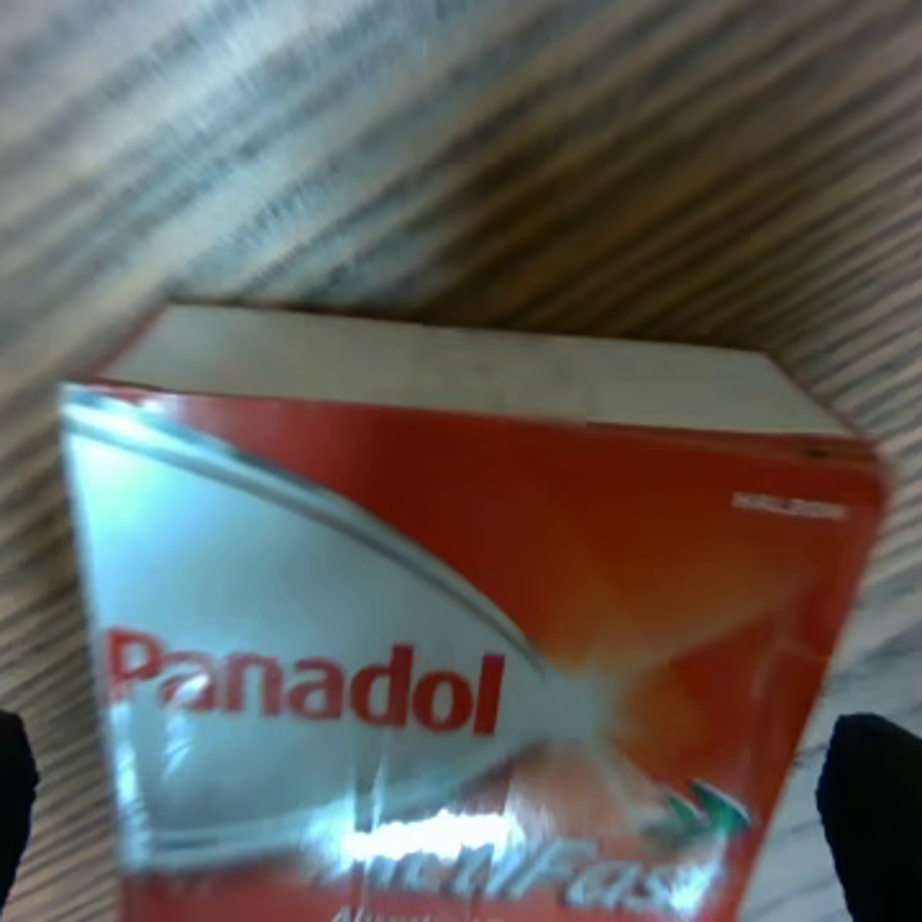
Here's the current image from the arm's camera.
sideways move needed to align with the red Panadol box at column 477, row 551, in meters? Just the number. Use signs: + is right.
+0.006
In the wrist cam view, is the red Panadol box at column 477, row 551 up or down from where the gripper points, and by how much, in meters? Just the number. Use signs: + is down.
-0.032
